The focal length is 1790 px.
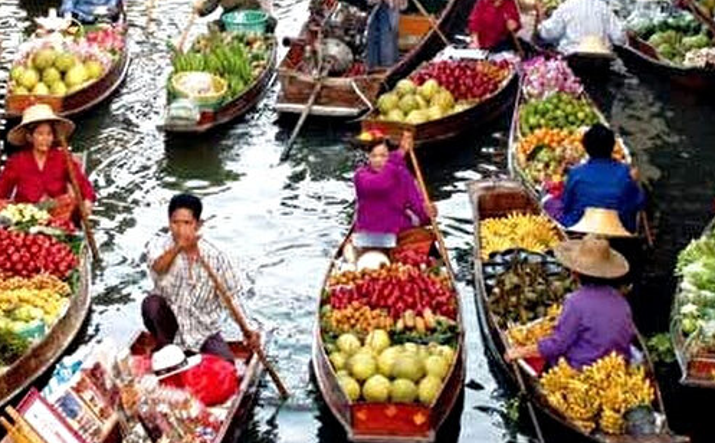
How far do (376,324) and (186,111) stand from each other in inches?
202

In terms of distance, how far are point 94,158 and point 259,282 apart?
10.1ft

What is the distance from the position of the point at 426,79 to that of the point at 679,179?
7.82 ft

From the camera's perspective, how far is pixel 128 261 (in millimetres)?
13766

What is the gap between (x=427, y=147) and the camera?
51.4 feet

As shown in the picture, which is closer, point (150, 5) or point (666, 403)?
point (666, 403)

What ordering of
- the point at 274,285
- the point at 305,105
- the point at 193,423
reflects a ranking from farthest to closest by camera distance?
1. the point at 305,105
2. the point at 274,285
3. the point at 193,423

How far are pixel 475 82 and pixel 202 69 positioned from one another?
2.52m

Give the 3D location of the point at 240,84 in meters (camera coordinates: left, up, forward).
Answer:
(1.07, 1.26, 16.41)

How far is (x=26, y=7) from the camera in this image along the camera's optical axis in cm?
2018

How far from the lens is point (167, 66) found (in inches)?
715

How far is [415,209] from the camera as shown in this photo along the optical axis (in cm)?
1256

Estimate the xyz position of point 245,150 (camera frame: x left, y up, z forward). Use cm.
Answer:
(100, 63, 1596)

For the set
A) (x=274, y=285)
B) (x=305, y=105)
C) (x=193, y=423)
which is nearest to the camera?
(x=193, y=423)

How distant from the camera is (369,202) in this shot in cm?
1246

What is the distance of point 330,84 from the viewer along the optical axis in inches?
635

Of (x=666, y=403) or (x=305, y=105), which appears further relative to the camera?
(x=305, y=105)

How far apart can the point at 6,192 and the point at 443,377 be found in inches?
156

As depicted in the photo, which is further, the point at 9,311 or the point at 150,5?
the point at 150,5

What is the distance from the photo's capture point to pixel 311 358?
11873 millimetres

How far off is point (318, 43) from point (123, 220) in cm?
297

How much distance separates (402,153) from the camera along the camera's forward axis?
12739 millimetres

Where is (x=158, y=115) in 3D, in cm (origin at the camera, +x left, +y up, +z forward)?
(186, 99, 1674)
